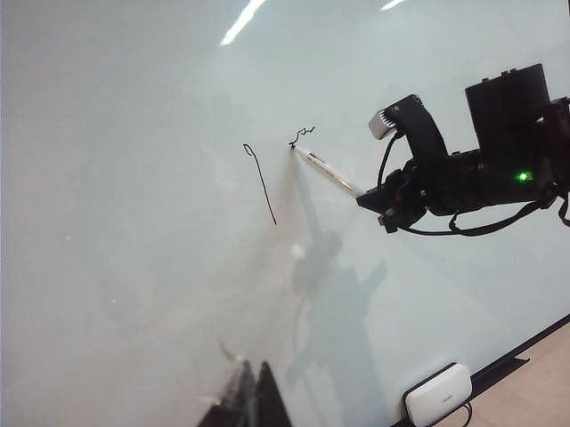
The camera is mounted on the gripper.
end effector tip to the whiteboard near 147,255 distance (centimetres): 43.2
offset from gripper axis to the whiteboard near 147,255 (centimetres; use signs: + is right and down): [-17.1, 20.4]
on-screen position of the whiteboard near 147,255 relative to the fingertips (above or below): above
